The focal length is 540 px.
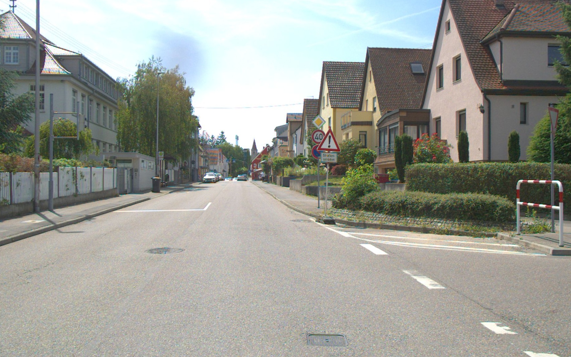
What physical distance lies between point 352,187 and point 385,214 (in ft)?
6.92

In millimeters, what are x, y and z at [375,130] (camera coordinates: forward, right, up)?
(44535, 7450, 3778)

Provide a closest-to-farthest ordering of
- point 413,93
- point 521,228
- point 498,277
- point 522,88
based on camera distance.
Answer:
point 498,277
point 521,228
point 522,88
point 413,93

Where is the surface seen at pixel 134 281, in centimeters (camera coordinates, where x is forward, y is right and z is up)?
(739, -209, -136)

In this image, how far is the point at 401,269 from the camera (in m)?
8.59

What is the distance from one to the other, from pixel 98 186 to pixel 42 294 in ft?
73.9

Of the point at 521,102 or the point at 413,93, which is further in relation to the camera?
the point at 413,93

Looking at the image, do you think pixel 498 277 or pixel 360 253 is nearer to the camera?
pixel 498 277

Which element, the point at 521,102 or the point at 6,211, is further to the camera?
the point at 521,102

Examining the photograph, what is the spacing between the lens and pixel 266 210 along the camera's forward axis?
881 inches

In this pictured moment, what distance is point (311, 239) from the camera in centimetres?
1226

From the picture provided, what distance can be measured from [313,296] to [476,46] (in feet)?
78.5

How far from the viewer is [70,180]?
23634mm

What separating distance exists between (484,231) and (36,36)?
53.7ft

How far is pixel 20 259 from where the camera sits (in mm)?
9645

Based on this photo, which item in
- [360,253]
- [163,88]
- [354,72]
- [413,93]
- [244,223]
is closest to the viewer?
[360,253]

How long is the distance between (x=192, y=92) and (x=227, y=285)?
182 feet

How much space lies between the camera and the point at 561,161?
16553 millimetres

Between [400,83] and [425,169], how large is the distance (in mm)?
24140

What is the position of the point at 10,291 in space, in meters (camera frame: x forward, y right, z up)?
(6.89, -3.55, -1.39)

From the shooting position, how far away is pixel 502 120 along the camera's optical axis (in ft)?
84.3

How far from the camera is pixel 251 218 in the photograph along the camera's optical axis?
18.0 metres

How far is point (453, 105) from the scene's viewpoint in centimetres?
2907
